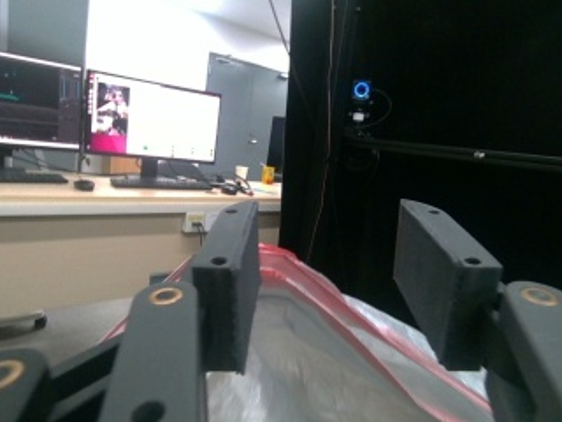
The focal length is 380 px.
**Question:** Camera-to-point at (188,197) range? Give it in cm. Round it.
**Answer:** 161 centimeters.

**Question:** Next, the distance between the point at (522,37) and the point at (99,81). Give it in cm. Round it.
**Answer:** 157 centimeters.

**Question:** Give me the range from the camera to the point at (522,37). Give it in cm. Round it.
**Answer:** 107 centimeters.

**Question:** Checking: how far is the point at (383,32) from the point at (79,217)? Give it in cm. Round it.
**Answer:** 133 centimeters.

